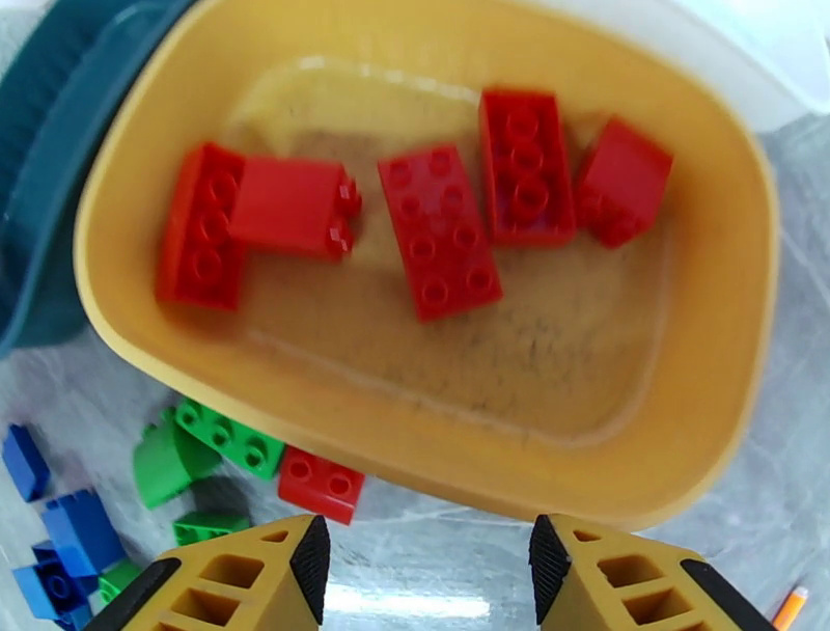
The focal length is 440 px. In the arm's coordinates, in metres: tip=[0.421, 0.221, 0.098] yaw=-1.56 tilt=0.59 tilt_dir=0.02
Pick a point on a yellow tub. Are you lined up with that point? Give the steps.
Yellow tub: pixel (726, 311)
Where the gripper would land: (435, 513)
Offset right in the picture ~ 0.108 m
Offset up in the picture ~ 0.056 m
Picture right, in the arm's axes = (cos(yaw), sin(yaw)) = (cos(-1.56), sin(-1.56)) = (0.011, -1.000)
Picture up, in the arm's axes = (-sin(yaw), cos(yaw)) = (1.000, 0.011)
Move = offset right * picture right + offset up * picture up = 0.108 * (0.011, -1.000) + 0.056 * (1.000, 0.011) = (0.057, -0.107) m
Goal = tip + move = (0.421, 0.221) + (0.057, -0.107) = (0.478, 0.114) m
Distance to move = sqrt(0.057**2 + (-0.107)**2) = 0.121 m
Lined up (within 0.02 m)? 0.121 >= 0.02, so no
